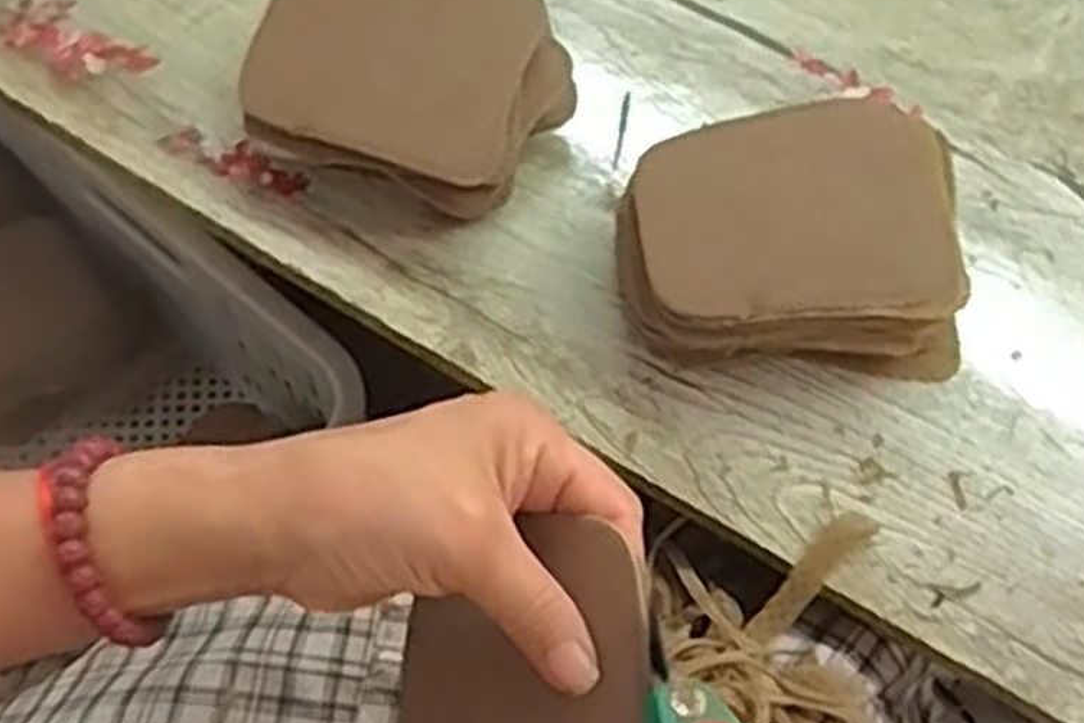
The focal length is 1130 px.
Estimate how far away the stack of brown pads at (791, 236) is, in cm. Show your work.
Endpoints: (615, 236), (960, 238)
Actual span ≈ 14.0 cm
Span in the image = √((960 − 615)² + (238 − 236)²) = 345 px
Depth = focal length × actual span / span in the image = 1130 × 14.0 / 345 = 45.9 cm
